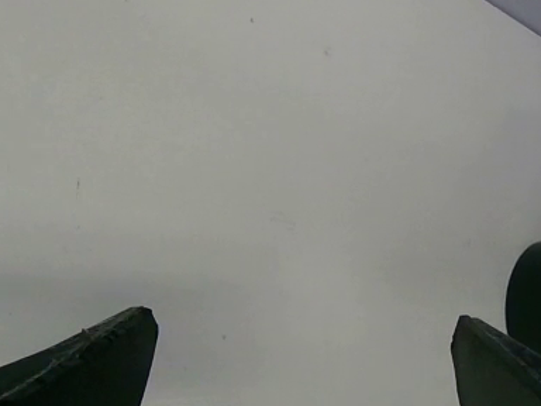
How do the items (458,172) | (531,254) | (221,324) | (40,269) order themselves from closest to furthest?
(40,269) → (221,324) → (458,172) → (531,254)

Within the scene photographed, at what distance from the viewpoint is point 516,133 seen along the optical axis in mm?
690

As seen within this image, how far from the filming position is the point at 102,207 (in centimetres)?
41.1

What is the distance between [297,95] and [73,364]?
42.8 centimetres

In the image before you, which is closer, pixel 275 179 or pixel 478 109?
pixel 275 179

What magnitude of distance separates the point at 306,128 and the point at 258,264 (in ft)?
0.434

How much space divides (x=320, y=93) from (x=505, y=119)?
290mm

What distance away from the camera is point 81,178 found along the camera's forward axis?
15.93 inches

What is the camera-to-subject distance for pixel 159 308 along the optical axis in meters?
0.428

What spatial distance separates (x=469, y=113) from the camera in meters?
0.640

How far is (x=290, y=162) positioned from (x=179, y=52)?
5.09 inches

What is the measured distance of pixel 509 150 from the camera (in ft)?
2.234

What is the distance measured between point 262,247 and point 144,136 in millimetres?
133

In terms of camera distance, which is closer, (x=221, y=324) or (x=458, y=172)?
(x=221, y=324)

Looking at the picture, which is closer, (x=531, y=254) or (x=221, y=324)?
(x=221, y=324)

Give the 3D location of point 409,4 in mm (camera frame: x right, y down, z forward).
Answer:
(147, -208, 595)

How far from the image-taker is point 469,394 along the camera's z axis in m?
0.125

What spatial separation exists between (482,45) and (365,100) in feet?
0.689

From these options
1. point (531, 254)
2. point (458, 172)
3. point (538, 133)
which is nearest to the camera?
point (458, 172)

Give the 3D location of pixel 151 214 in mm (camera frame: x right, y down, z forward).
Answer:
(-89, 10, 429)

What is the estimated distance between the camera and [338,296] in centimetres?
52.1

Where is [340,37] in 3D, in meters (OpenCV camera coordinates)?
(0.068, -0.157, 0.540)

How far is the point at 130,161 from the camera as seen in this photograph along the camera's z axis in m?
0.424
